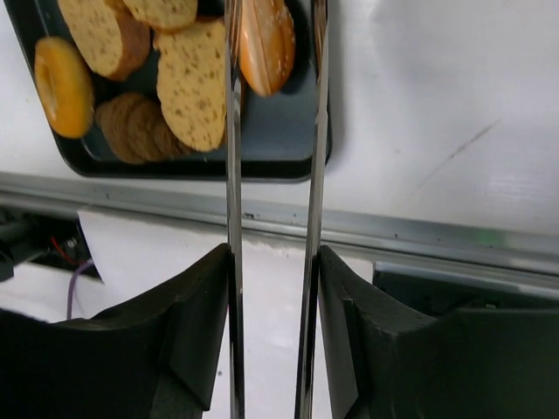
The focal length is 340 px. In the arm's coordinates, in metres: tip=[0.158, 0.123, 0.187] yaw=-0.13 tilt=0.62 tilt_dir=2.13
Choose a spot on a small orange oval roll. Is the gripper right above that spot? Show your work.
Small orange oval roll: pixel (63, 78)
Spot straight below the gripper: (365, 156)
Error right in the image ≈ -0.287 m
Error up in the image ≈ 0.062 m
Image right, in the arm's axes = (cos(yaw), sin(yaw)) = (cos(-0.13), sin(-0.13)) = (0.992, -0.130)
Image up, in the arm's axes = (-sin(yaw), cos(yaw)) = (0.130, 0.992)
Move = error right × image right + error up × image up = -0.287 × (0.992, -0.130) + 0.062 × (0.130, 0.992) = (-0.277, 0.099) m
New position = tip + move = (0.158, 0.123) + (-0.277, 0.099) = (-0.119, 0.222) m
Distance to move = √((-0.277)² + 0.099²) = 0.294 m
Lined up (within 0.02 m)? 0.294 ≥ 0.02, so no
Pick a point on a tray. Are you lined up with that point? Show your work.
Tray: pixel (278, 122)
Spot straight below the gripper: (365, 156)
Error right in the image ≈ -0.081 m
Error up in the image ≈ 0.024 m
Image right, in the arm's axes = (cos(yaw), sin(yaw)) = (cos(-0.13), sin(-0.13)) = (0.992, -0.130)
Image up, in the arm's axes = (-sin(yaw), cos(yaw)) = (0.130, 0.992)
Move = error right × image right + error up × image up = -0.081 × (0.992, -0.130) + 0.024 × (0.130, 0.992) = (-0.077, 0.034) m
New position = tip + move = (0.158, 0.123) + (-0.077, 0.034) = (0.081, 0.157) m
Distance to move = √((-0.077)² + 0.034²) = 0.084 m
Lined up (within 0.02 m)? 0.084 ≥ 0.02, so no
